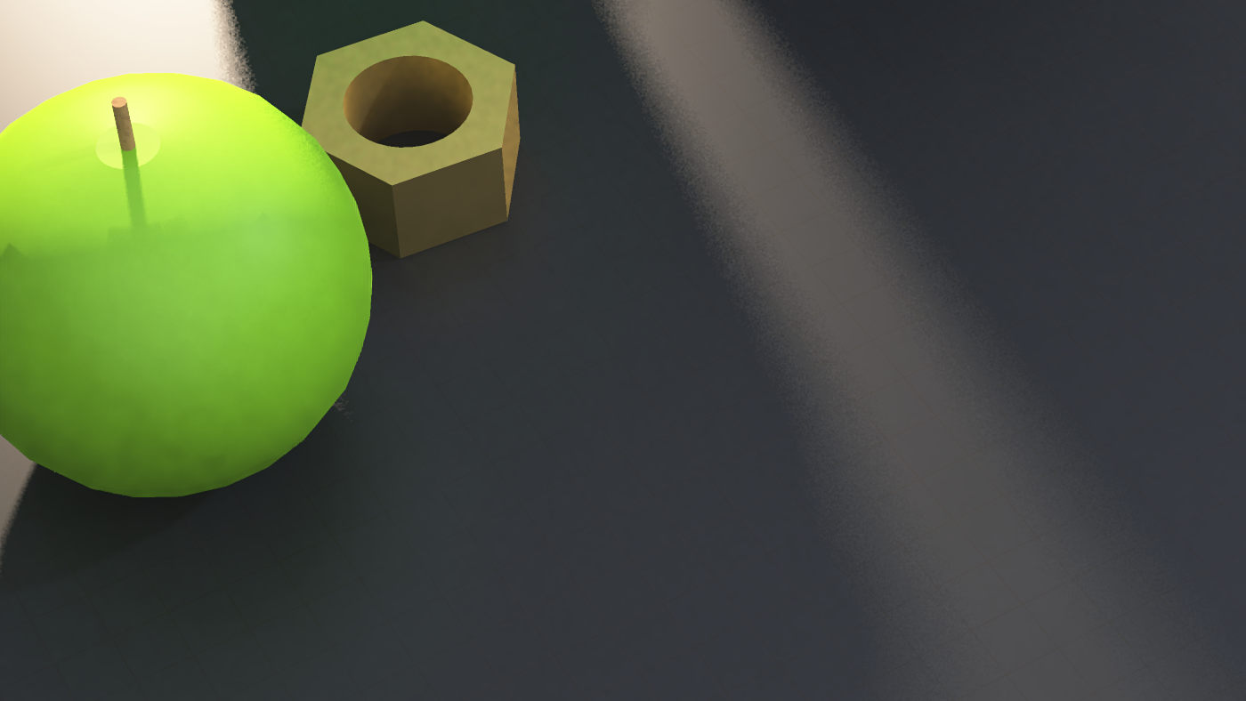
1. Depth to the nut @ (418, 98), please. Answer in millimeters.
595 millimeters
2. Depth reading at the surface at (1236, 136) in millimeters?
596 millimeters
3. how far away is the nut @ (418, 98) from the surface at (50, 640)
Answer in millimeters.
136 millimeters
4. how far away is the surface at (101, 478) from the camera in this shot
Answer in millimeters.
516 millimeters
